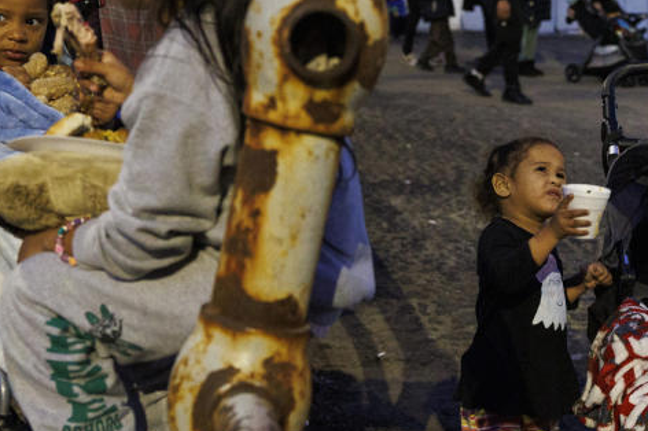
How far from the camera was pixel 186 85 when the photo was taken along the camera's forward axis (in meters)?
2.17

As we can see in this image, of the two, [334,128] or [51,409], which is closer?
[334,128]

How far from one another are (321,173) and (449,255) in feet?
15.9

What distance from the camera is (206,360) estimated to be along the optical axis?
178 cm

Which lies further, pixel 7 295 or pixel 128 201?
pixel 7 295

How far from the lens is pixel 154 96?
2.17m

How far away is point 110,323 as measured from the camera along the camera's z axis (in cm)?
249

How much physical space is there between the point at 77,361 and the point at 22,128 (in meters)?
1.05

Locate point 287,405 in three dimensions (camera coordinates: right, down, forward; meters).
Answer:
(-0.05, 0.27, 1.78)

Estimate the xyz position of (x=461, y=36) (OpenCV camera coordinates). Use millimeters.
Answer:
(1966, -2558, 17445)

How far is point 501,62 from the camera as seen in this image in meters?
11.9

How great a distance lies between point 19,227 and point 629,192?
191 centimetres

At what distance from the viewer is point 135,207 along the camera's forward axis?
87.3 inches

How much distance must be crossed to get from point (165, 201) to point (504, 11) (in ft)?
32.0

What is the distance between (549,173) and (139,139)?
4.98ft

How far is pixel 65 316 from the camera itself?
2515 millimetres

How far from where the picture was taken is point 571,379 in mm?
3384

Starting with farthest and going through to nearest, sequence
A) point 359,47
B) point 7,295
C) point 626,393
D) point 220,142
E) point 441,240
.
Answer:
point 441,240
point 626,393
point 7,295
point 220,142
point 359,47

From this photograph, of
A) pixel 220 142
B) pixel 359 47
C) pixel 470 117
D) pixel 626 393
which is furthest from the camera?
pixel 470 117

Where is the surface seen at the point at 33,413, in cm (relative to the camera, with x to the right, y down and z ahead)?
(-61, 42, 267)

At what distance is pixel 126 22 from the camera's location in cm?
311

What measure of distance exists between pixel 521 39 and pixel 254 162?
10.2 meters
